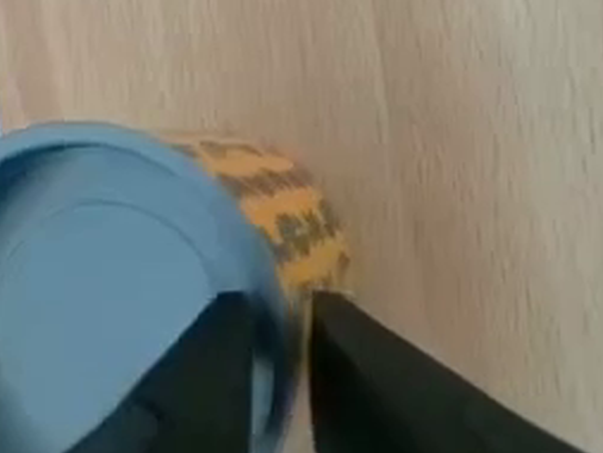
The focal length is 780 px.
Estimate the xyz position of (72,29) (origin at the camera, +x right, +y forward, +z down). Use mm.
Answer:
(-51, 164, -44)

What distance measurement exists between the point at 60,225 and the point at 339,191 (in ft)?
0.198

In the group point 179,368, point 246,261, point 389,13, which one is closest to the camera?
point 179,368

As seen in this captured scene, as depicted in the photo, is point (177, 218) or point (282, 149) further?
point (282, 149)

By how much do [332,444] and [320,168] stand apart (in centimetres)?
6.9

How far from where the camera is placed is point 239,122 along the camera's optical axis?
6.24 inches

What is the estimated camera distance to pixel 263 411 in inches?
4.09

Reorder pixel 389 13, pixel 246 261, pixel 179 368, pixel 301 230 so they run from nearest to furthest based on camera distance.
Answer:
pixel 179 368
pixel 246 261
pixel 301 230
pixel 389 13

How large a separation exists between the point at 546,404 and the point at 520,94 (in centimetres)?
5.8

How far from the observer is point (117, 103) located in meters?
0.164

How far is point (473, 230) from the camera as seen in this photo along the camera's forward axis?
5.93 inches

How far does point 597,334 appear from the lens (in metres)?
0.148

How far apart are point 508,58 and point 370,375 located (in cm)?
8.5

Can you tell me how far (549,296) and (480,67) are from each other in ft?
0.146

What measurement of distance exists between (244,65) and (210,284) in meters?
0.062

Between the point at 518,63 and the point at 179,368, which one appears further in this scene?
the point at 518,63

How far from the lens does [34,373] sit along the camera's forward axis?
12.0 centimetres

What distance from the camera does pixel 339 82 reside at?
153mm

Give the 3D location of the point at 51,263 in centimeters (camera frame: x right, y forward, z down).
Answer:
(-3.9, 11.7, 0.6)

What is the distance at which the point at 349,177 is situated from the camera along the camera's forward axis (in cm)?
15.5

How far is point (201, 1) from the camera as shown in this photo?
6.21 inches

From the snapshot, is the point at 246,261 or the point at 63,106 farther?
the point at 63,106

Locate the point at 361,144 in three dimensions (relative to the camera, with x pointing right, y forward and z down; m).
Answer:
(0.011, 0.154, -0.016)
